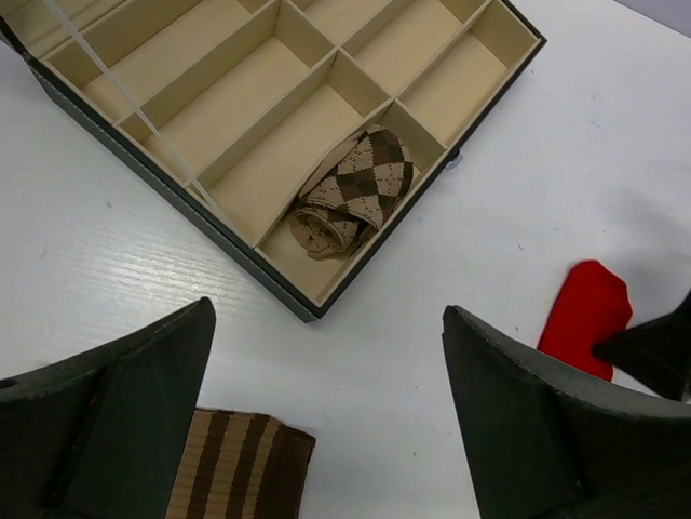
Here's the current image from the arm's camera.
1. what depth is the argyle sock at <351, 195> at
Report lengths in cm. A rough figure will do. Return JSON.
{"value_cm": 29}
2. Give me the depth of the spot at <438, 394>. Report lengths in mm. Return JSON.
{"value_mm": 345}
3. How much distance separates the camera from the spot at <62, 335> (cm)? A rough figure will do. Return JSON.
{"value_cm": 28}
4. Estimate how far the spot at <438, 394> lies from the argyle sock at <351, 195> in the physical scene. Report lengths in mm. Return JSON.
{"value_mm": 178}
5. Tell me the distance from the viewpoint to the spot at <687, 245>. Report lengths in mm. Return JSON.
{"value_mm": 457}
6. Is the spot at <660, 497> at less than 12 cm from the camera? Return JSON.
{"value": true}
